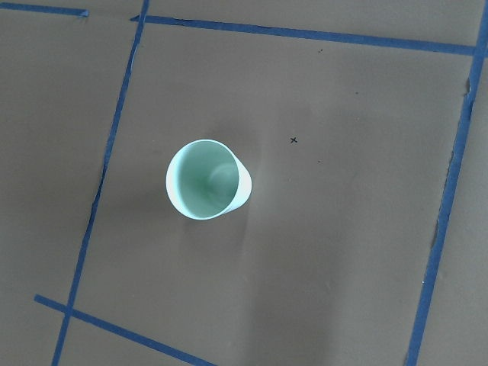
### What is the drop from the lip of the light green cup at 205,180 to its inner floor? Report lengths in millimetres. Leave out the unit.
80

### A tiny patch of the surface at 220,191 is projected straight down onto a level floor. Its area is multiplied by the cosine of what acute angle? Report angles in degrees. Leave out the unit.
4

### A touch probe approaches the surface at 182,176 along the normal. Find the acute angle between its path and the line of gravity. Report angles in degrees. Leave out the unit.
88

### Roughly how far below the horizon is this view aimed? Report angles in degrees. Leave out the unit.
74

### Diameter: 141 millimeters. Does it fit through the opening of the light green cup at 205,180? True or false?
false

